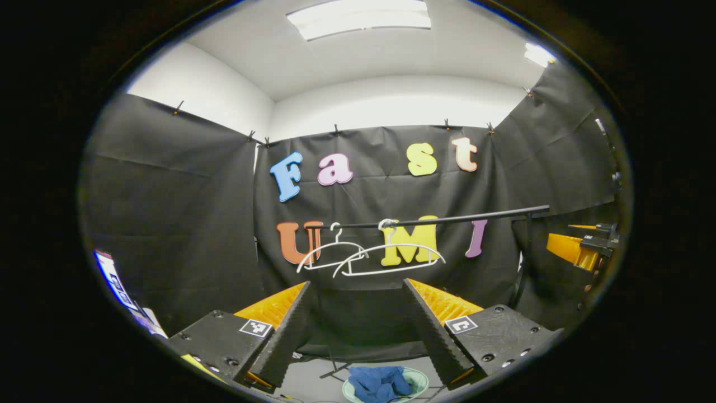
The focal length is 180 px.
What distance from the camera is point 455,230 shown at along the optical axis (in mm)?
902

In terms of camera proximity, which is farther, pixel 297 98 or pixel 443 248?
pixel 297 98

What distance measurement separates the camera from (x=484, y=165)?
2.901 ft

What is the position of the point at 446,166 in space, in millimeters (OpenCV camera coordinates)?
(537, -265, 961)

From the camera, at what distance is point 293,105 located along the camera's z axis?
6.560 ft

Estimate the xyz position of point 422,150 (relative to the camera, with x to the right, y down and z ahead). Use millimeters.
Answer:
(404, -385, 1005)

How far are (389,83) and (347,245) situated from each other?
2.132m

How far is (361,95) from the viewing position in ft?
5.795

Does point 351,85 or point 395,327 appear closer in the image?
point 395,327

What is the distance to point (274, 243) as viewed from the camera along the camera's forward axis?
0.999 metres

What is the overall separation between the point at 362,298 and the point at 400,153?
3.255 ft

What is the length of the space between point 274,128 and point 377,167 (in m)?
1.815

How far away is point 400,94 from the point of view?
1619 mm

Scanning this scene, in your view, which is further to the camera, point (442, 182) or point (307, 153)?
point (307, 153)

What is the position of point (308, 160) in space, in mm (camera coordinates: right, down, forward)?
(-311, -322, 1082)

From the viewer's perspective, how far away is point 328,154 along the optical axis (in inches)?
42.59

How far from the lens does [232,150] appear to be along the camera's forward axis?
2.959 feet

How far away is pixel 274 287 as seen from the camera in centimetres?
96.2

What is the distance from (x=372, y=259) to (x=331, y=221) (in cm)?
33.2

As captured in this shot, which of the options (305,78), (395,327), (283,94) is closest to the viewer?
(395,327)

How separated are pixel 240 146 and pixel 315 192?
0.661 meters

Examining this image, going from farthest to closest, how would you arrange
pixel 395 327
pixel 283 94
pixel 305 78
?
pixel 283 94 → pixel 305 78 → pixel 395 327

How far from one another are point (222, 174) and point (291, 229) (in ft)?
1.871
